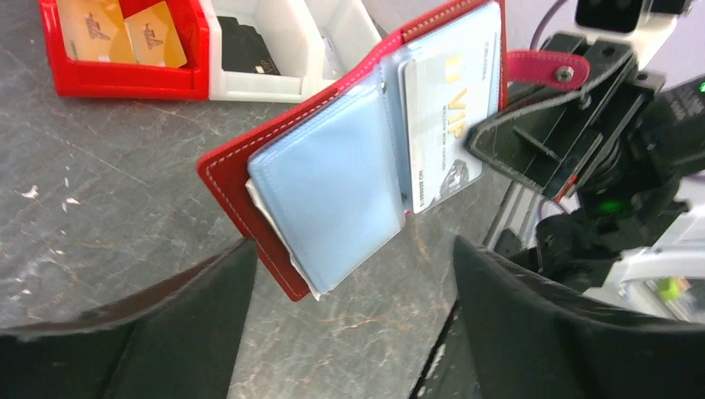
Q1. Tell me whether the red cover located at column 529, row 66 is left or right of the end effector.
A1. right

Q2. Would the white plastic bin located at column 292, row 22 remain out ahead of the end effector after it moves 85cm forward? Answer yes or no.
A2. No

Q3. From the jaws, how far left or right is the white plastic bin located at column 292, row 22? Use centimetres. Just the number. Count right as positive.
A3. -7.4

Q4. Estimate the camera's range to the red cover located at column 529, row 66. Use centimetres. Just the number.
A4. 20.5

